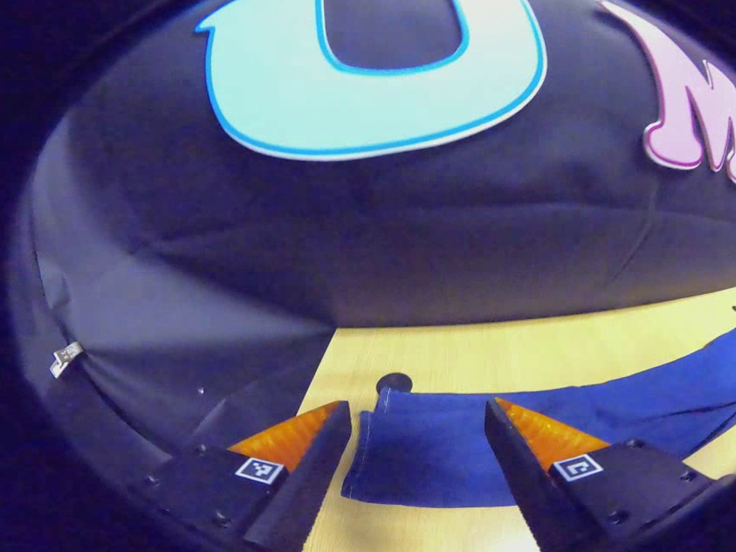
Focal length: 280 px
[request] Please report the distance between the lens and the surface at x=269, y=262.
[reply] Close to 366 mm.
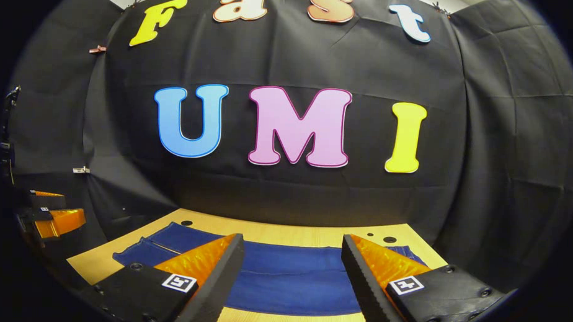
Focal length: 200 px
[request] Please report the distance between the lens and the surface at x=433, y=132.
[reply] Close to 714 mm.
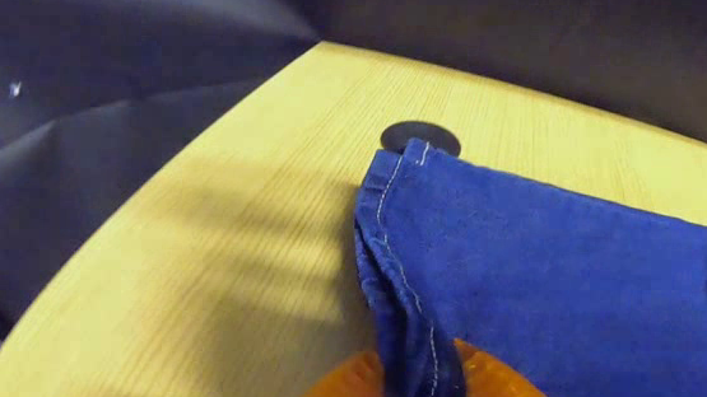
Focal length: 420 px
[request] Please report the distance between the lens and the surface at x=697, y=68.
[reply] Close to 238 mm.
